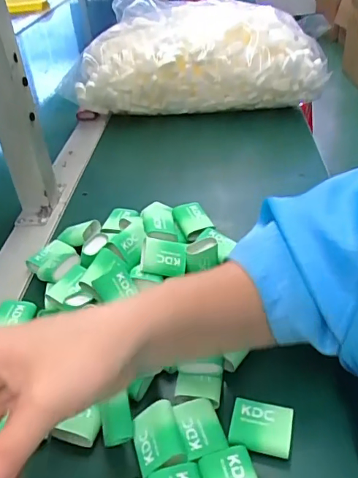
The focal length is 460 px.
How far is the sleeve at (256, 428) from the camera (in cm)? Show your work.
Edge pixels: (230, 422), (292, 435)
Physical span: about 4.5 cm
Span in the image = sqrt((292 - 230)^2 + (435 - 422)^2) = 63 px
Distance = focal length * physical span / span in the image = 460 * 4.5 / 63 = 32.9 cm
